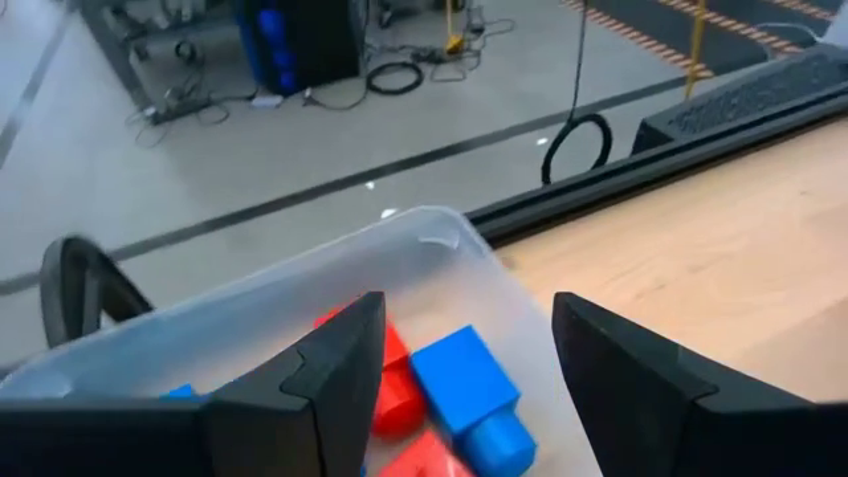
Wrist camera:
The left/right gap between the gripper fingers and the tray at [437, 239] measures 0.006m left.
The forward offset of the tray at [437, 239] from the gripper's fingertips along the gripper's axis is 0.095m.
The fingertips would come level with the blue block at [463, 378] after a forward move of 0.046m.
